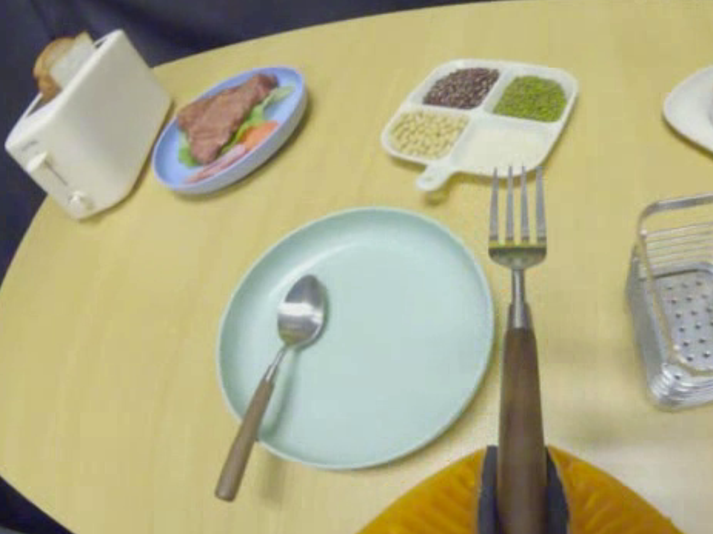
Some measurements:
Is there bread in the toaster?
Yes, there is.
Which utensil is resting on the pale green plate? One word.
Spoon
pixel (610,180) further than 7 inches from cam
Yes.
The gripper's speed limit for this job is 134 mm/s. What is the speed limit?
The speed limit is 134 mm/s.
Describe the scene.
A light wood-toned table holds a pale green plate with a spoon on it, and a fork is held upright in front by an orange gripper. Behind are a white toaster with bread, a blue plate of meat and vegetables, and a white divided dish with beans and grains. A metal wire basket and part of a white dish are on the right.
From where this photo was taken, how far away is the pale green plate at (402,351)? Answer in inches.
12.9 inches.
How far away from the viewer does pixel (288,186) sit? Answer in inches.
19.0 inches.
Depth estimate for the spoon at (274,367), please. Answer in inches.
13.3 inches.
